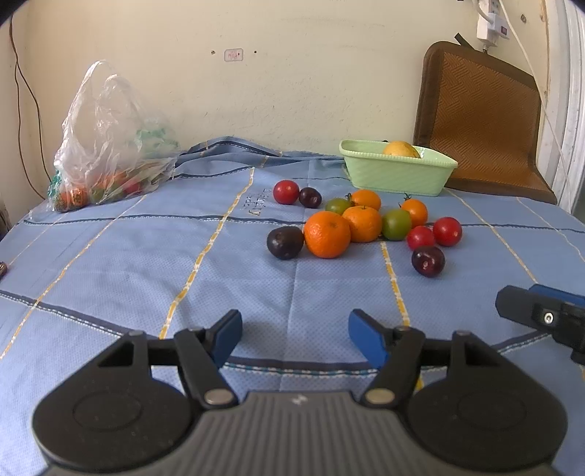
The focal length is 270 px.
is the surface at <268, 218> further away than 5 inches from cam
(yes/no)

Yes

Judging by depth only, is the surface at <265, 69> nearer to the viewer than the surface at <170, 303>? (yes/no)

No

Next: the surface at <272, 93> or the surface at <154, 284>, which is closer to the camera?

The surface at <154, 284>

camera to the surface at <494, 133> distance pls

About 16.9 inches

